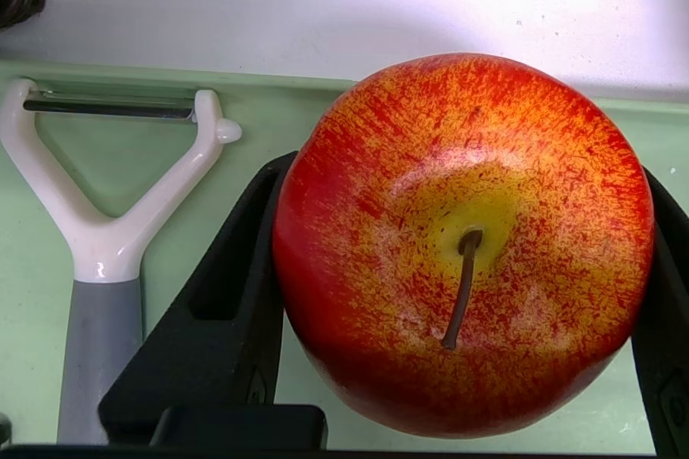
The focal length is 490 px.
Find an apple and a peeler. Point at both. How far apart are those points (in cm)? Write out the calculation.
Apple: at (462, 240), depth ≈ 8.6 cm
Peeler: at (105, 218), depth ≈ 15.5 cm
Gap across the image ≈ 10.5 cm
Depth gap = 15.5 - 8.6 = 6.9 cm
Straight-line distance = √(gap across the image² + depth gap²) = √(10.5² + 6.9²) = 12.6 cm
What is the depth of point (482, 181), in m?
0.085
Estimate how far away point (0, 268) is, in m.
0.167
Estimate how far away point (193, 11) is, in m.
0.167
